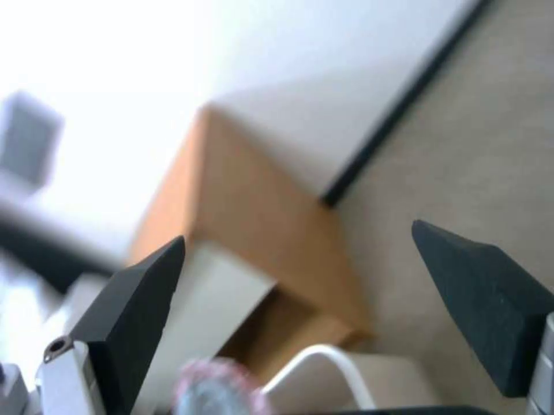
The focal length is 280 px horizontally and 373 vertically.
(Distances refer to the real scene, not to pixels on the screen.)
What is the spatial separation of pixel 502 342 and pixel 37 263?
2.950ft

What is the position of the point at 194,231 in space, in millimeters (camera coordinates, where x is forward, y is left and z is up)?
(385, 115, -27)

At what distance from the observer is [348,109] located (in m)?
0.725

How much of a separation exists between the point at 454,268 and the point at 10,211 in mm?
924

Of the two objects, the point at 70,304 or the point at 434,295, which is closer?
the point at 434,295

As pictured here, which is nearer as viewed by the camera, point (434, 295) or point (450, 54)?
point (434, 295)

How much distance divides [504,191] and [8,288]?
1037mm

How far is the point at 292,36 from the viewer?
0.617 metres

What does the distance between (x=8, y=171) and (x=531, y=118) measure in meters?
1.100

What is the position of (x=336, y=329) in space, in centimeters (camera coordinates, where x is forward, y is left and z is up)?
(60.6, -12.6, -20.3)

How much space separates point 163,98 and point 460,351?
2.299ft

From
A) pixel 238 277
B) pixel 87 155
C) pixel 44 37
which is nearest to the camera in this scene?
pixel 238 277

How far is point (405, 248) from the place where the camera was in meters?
0.630

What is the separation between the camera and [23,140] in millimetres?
610

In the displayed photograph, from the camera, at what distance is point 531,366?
0.239ft

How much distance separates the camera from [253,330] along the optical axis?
827 millimetres

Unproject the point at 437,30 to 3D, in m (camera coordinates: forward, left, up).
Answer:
(0.672, -0.383, 0.316)

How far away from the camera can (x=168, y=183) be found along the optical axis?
0.654m

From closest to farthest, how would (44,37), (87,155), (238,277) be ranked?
(238,277) < (44,37) < (87,155)

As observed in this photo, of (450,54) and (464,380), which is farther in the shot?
(450,54)

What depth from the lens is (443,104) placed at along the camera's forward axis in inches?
26.82

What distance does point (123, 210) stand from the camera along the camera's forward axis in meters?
0.733

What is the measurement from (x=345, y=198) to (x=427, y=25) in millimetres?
381
